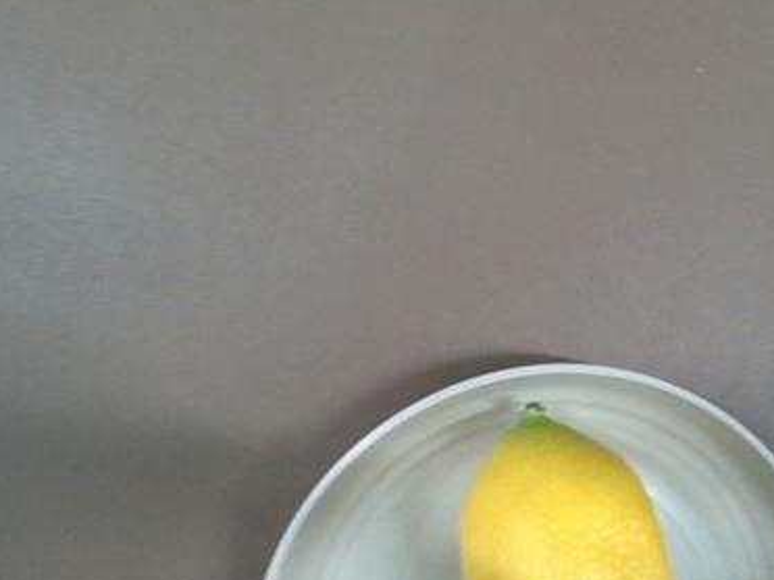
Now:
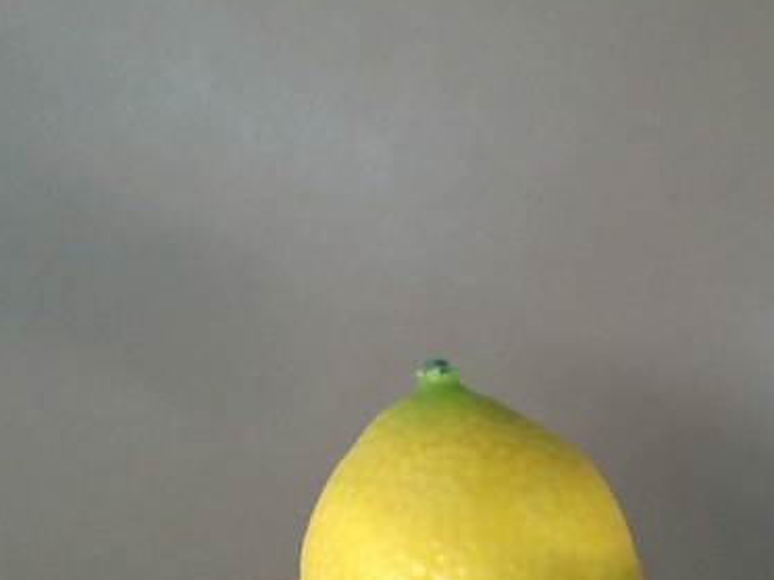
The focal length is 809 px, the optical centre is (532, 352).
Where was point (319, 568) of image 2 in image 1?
moved
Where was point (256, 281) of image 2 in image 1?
out of view
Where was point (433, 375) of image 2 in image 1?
moved
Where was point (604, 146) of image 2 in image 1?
out of view
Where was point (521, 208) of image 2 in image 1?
out of view
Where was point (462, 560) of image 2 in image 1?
moved
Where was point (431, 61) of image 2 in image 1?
out of view
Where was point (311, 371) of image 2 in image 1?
out of view
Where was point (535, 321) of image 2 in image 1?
out of view
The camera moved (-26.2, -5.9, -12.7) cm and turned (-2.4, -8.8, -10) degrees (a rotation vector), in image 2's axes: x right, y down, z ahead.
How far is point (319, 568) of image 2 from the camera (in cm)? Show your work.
In image 1: it moved, so can't triangulate
Depth by eye ≈ 13.3 cm
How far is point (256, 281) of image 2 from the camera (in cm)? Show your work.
In image 1: out of view, so can't triangulate
Depth by eye ≈ 39.8 cm
